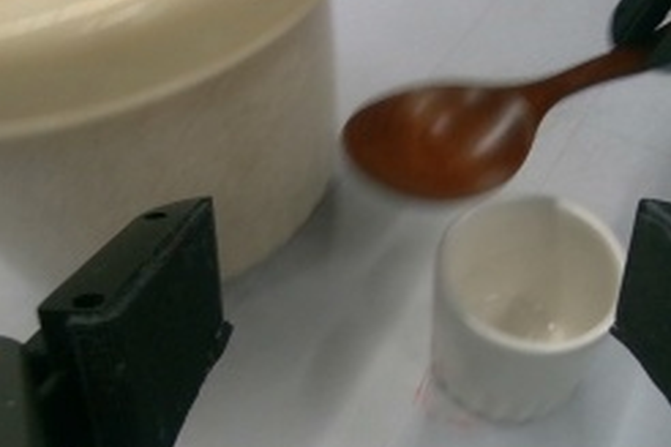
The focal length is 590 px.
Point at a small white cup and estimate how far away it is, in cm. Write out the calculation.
Location: (527, 271)
Edge pixels: (520, 421), (532, 198)
Size in the image = sqrt((532 - 520)**2 + (421 - 198)**2) = 223 px
Real size ~ 8.4 cm
Depth = focal length * real size / size in the image = 590 * 8.4 / 223 = 22.2 cm
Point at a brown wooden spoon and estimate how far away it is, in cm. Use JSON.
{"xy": [435, 140], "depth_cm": 19.5}
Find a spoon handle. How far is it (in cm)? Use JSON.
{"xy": [625, 61], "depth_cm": 21.0}
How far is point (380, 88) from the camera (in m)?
0.349
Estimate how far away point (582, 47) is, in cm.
36.6
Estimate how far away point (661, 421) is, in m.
0.237
